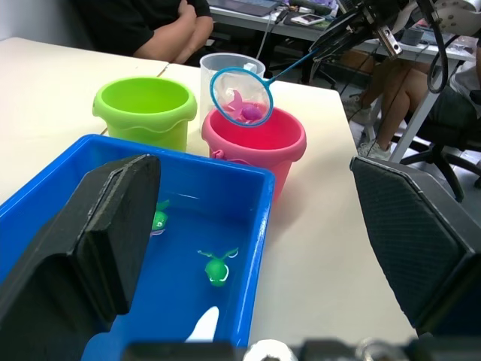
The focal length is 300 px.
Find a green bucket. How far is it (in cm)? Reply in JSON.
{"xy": [147, 107], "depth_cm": 38.8}
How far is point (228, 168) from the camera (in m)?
0.28
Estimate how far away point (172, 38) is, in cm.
90.2
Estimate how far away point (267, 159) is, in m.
0.29
